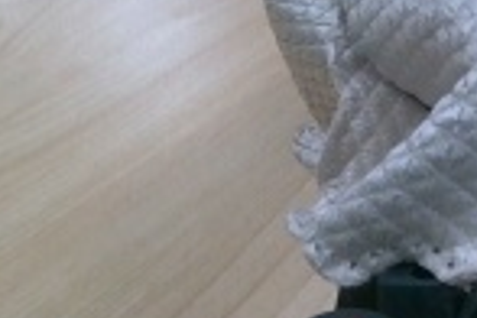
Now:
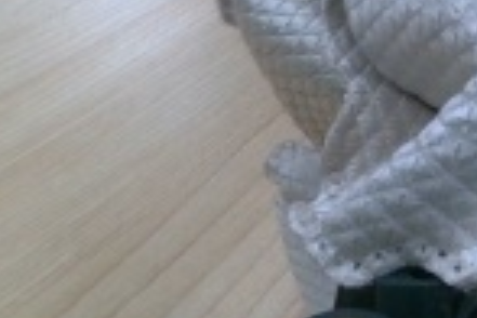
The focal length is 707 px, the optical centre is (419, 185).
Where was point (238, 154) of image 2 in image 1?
[300, 192]
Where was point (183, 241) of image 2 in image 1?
[251, 281]
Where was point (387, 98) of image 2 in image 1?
moved
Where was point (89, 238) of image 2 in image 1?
[159, 278]
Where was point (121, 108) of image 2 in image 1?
[182, 147]
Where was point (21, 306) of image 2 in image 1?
out of view
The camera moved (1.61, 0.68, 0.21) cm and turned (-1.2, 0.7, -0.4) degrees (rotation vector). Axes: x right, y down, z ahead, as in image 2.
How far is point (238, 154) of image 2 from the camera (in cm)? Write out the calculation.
In image 1: (300, 192)
Lens distortion: small
With the camera's turn undone = (300, 192) rotated by (1.2, -0.7, 0.4) degrees = (291, 176)
Disparity in x = 291 − 238 = 53 px
Pixels from centre = 291 − 419 = -128 px
Depth = (focal length × move right − pixels from centre × move ahead) ÷ disparity = (707 × 1.61 − (-128) × 0.21) ÷ 53 = (1138.27 − (-26.88)) ÷ 53 = 1165.15 ÷ 53 = 22.0 cm
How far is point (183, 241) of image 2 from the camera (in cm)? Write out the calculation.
In image 1: (251, 281)
Lens distortion: small
With the camera's turn undone = (251, 281) rotated by (1.2, -0.7, 0.4) degrees = (242, 265)
Disparity in x = 242 − 183 = 59 px
Pixels from centre = 242 − 419 = -177 px
Depth = (focal length × move right − pixels from centre × move ahead) ÷ disparity = (707 × 1.61 − (-177) × 0.21) ÷ 59 = (1138.27 − (-37.17)) ÷ 59 = 1175.44 ÷ 59 = 19.9 cm
